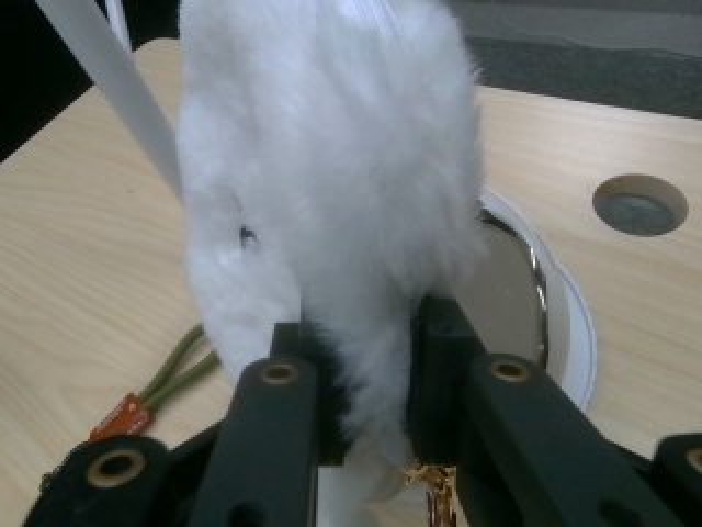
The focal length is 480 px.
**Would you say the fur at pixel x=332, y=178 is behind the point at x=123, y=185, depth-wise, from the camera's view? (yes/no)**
no

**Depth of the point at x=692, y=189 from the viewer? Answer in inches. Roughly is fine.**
Looks like 12 in.

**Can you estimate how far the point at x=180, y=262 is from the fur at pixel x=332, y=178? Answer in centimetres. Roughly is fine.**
~29 cm

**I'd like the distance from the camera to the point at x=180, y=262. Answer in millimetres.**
Roughly 342 mm.

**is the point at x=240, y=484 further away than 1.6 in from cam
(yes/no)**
yes

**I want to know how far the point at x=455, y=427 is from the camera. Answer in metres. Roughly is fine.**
0.08 m, roughly.

